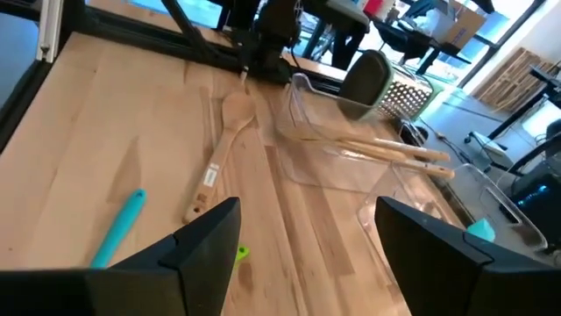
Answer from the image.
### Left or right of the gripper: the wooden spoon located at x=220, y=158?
left

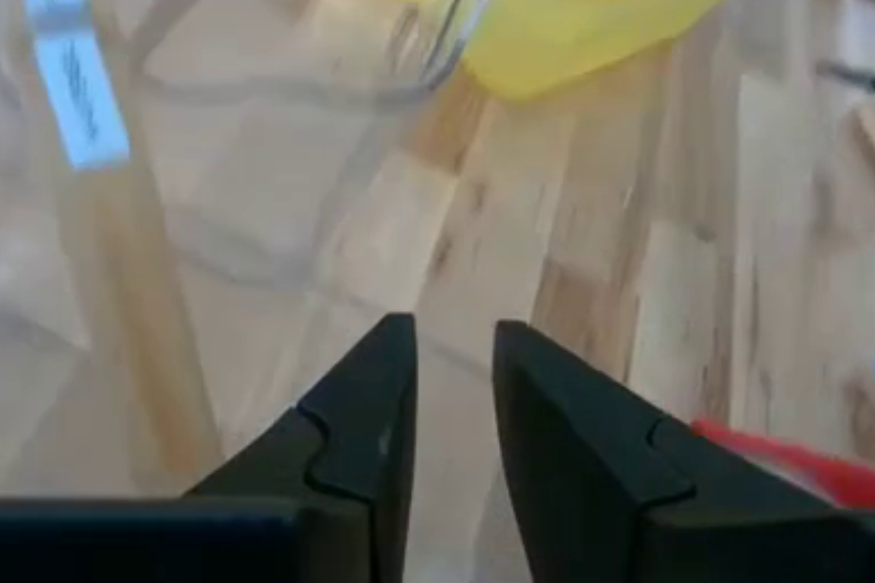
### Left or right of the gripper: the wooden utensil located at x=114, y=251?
left

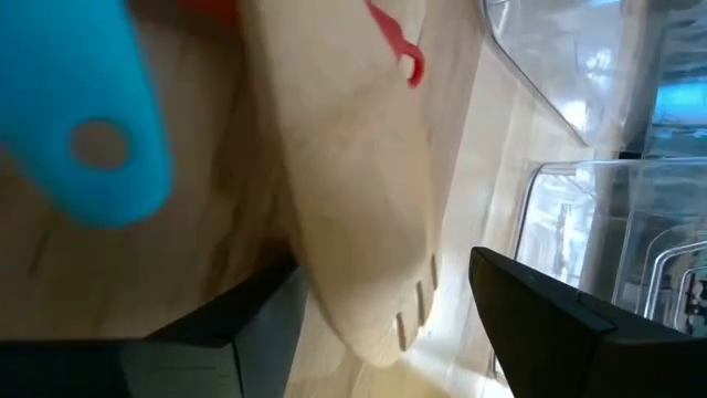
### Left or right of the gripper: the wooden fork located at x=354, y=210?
left

